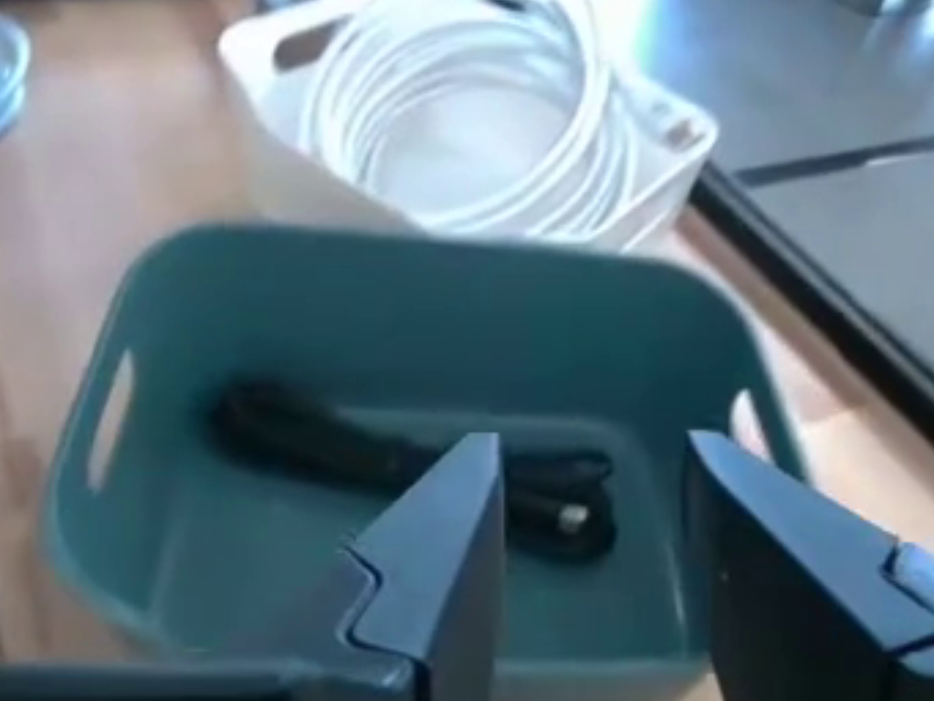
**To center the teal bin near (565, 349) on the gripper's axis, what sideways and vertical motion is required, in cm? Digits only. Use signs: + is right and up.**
[0.3, -7.1]

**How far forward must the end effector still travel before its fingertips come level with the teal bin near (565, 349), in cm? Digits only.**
21.8

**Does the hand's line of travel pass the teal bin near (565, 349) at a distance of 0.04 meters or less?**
no

